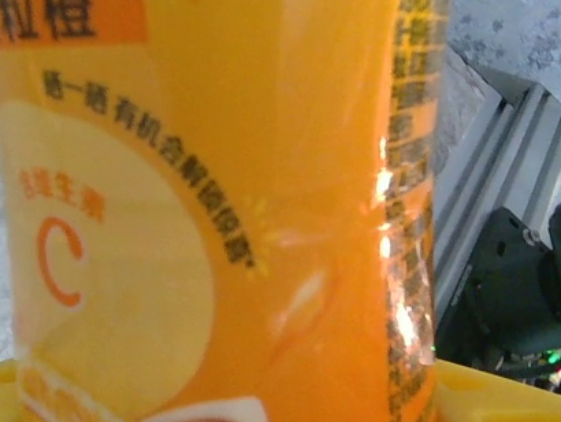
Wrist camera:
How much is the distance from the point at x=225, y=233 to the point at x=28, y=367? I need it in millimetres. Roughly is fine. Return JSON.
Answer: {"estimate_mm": 30}
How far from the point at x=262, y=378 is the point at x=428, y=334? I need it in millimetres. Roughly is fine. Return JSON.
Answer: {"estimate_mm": 25}
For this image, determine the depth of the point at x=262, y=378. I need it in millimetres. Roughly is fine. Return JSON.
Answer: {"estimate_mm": 56}
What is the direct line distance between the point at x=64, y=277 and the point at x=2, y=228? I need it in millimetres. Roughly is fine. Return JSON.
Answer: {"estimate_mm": 247}
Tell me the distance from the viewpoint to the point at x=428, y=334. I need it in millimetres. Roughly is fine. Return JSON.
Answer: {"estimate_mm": 71}
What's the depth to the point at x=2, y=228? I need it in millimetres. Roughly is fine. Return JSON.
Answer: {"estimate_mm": 269}
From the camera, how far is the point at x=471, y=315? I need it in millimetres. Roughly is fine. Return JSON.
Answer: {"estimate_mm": 401}
